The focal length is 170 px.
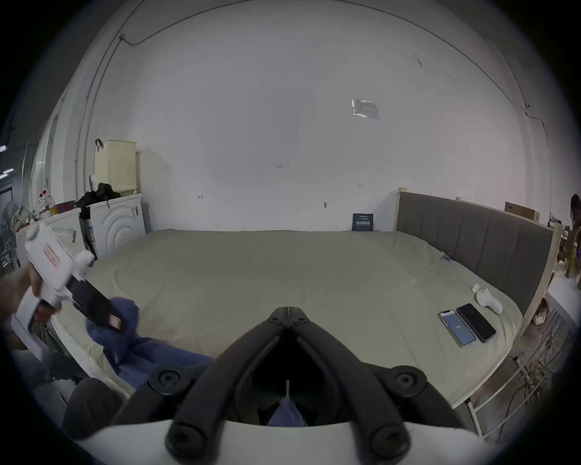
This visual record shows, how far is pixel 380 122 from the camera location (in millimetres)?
1060

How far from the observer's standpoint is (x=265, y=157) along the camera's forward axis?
1161 millimetres

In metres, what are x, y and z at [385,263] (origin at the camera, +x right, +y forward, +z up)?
(0.410, 0.665, -0.131)

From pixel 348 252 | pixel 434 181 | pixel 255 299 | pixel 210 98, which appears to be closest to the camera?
pixel 255 299

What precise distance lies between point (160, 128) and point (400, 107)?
2103 millimetres

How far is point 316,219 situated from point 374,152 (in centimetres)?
70.7

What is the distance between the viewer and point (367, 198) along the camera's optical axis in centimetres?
123.0

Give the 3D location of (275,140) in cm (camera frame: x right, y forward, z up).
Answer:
(-11.0, 112.6, 66.2)

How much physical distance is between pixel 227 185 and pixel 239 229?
356 mm

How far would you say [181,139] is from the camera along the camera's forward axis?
1.103m

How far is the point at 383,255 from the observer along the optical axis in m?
0.745

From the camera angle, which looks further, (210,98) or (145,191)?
(145,191)

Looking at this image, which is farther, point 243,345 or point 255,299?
point 255,299

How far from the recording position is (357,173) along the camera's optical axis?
3.873 ft

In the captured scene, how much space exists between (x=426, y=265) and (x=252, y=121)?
138.9 centimetres

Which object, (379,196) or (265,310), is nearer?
(265,310)

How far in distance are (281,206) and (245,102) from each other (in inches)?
34.12

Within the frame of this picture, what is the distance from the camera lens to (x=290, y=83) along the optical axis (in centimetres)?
98.9

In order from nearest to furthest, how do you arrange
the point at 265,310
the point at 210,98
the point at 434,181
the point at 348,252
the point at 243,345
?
the point at 243,345 → the point at 265,310 → the point at 348,252 → the point at 210,98 → the point at 434,181

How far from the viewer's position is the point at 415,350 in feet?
0.857

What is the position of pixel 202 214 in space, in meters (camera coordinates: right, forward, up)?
(-0.714, 1.274, 0.146)

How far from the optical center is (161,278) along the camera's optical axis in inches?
21.06

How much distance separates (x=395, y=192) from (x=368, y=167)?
12.48 inches
